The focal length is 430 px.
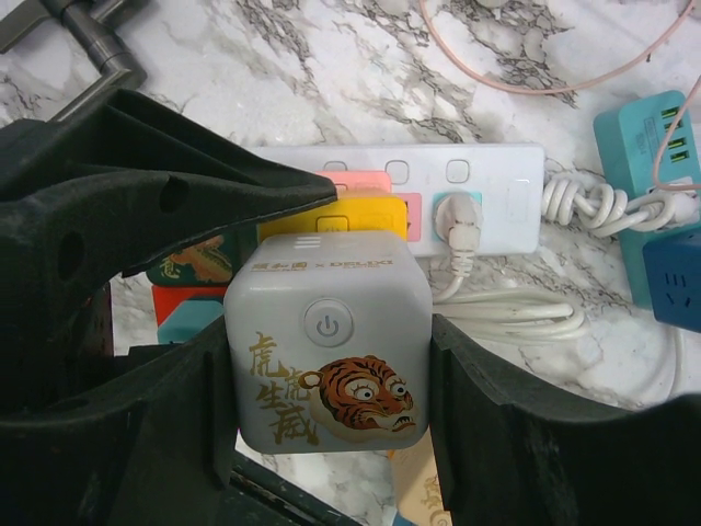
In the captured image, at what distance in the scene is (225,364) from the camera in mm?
119

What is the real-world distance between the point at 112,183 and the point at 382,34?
293 millimetres

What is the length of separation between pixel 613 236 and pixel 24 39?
18.59 inches

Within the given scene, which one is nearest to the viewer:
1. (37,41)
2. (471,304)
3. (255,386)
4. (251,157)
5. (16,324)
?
(16,324)

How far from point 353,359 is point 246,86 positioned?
0.272 metres

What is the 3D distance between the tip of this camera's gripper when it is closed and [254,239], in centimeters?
12.4

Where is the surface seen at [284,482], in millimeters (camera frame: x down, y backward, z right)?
(184, -361, -58)

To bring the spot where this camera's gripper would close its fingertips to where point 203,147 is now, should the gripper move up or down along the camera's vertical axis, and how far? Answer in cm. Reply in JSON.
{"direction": "up", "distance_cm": 6.1}

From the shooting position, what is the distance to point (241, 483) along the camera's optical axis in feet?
1.198

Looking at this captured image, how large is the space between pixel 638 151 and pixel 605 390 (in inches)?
7.49

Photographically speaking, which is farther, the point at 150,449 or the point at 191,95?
the point at 191,95

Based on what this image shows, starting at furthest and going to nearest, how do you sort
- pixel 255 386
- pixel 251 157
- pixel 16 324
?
pixel 251 157, pixel 255 386, pixel 16 324

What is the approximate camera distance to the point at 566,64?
322 millimetres

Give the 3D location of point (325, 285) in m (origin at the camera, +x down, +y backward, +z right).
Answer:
(0.005, -0.112, -0.007)

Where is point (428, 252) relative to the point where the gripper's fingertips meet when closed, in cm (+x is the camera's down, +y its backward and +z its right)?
(-2.9, -15.7, 6.0)

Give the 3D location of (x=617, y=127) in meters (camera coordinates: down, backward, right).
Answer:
(-0.097, -0.301, 0.187)

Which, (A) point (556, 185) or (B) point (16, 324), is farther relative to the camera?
(A) point (556, 185)

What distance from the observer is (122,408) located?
0.229ft

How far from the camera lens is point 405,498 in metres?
0.264

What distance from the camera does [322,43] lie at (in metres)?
0.319

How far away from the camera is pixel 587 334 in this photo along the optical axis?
1.131 ft

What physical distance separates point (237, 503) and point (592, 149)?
40.7cm

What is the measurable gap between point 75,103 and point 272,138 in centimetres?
13.7

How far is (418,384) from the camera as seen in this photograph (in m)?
0.119

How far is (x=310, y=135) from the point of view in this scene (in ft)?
1.070

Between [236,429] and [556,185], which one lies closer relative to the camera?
[236,429]

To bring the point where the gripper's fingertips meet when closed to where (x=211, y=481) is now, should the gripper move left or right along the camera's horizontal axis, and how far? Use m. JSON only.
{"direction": "left", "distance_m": 0.030}
